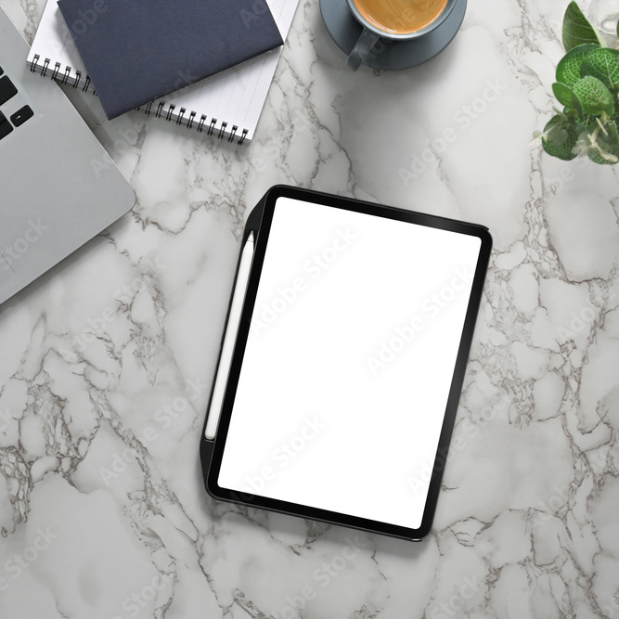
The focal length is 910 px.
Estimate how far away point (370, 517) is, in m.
0.700
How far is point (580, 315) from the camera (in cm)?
75.0
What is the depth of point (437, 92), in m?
0.744
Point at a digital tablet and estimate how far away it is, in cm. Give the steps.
Pixel: (342, 361)
Edge pixels: (309, 517), (376, 205)
Size in pixels = √((376 − 309)² + (517 − 205)²) = 319 px
Actual size ≈ 24.4 cm
Distance from the camera = focal length × actual size / size in pixels = 910 × 24.4 / 319 = 69.6 cm
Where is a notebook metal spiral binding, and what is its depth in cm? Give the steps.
Pixel: (158, 111)
Edge pixels: (30, 65), (245, 139)
Size in pixels = √((245 − 30)² + (139 − 65)²) = 227 px
Actual size ≈ 18.1 cm
Distance from the camera = focal length × actual size / size in pixels = 910 × 18.1 / 227 = 72.6 cm
